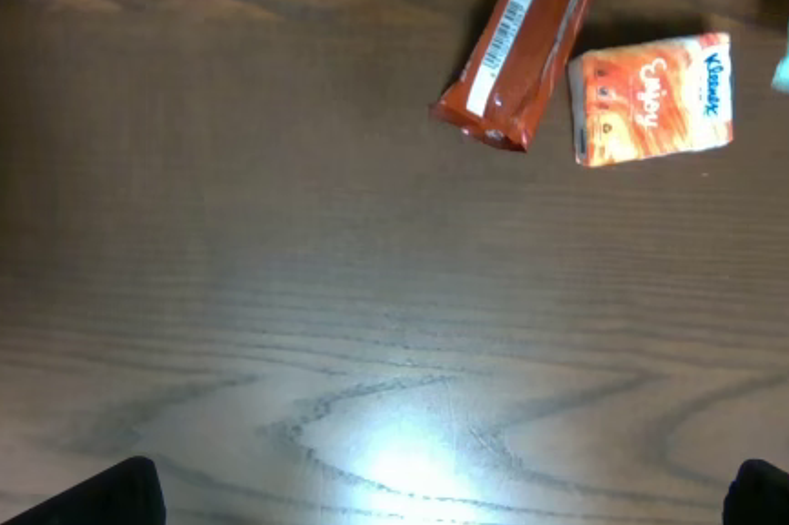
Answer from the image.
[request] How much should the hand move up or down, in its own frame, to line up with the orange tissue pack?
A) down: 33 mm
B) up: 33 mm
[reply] B
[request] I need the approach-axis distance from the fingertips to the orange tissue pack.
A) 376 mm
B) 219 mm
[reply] B
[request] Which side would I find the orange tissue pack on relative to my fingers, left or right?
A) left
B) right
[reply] B
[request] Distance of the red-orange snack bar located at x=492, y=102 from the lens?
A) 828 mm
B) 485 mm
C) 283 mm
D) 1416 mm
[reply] C
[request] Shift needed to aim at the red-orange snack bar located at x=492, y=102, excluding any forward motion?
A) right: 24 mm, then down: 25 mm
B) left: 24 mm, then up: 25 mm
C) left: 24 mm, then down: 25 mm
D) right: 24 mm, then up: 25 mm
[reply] D
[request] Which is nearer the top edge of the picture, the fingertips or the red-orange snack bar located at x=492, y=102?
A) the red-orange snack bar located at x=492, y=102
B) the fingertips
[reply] A
